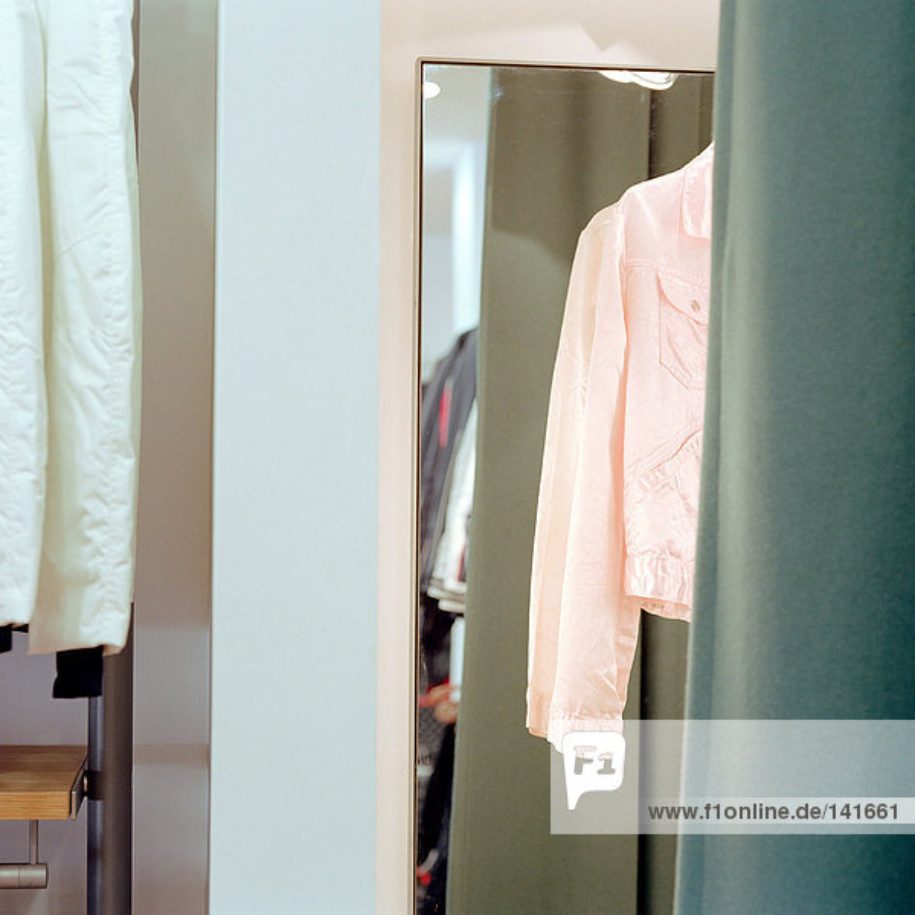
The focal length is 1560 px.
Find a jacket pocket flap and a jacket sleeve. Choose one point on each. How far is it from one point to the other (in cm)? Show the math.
Jacket pocket flap: pixel (685, 296), depth ≈ 173.2 cm
Jacket sleeve: pixel (583, 507), depth ≈ 171.4 cm
Gap across the image ≈ 26.0 cm
Depth gap = 173.2 − 171.4 = 1.8 cm
Total distance = √(gap across the image² + depth gap²) = √(26.0² + 1.8²) = 26.1 cm
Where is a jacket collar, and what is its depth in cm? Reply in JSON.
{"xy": [699, 195], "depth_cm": 175.0}
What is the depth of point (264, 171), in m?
1.291
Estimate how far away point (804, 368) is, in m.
1.100
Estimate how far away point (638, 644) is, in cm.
174.7
